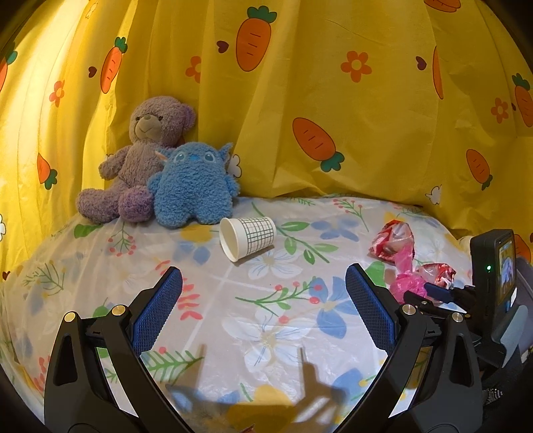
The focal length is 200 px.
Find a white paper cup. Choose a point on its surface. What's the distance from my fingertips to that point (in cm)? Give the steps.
Where the fingertips would meet: pixel (263, 265), depth ≈ 13.1 cm
White paper cup: pixel (243, 236), depth ≈ 29.4 cm
Forward = object depth - fingertip depth = 29.4 - 13.1 = 16.3 cm
Right of the fingertips ≈ -3.0 cm
Down from the fingertips ≈ 0.1 cm
Distance = √(forward² + right² + down²) = √(16.3² + (-3.0)² + 0.1²) = 16.6 cm
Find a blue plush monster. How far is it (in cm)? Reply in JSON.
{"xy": [195, 185], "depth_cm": 38.4}
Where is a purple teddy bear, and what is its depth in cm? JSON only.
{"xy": [160, 122], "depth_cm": 43.1}
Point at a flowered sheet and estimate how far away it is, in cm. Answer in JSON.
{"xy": [265, 341], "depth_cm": 19.5}
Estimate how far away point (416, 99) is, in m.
0.284
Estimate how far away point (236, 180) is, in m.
0.471
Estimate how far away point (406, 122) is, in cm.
32.6
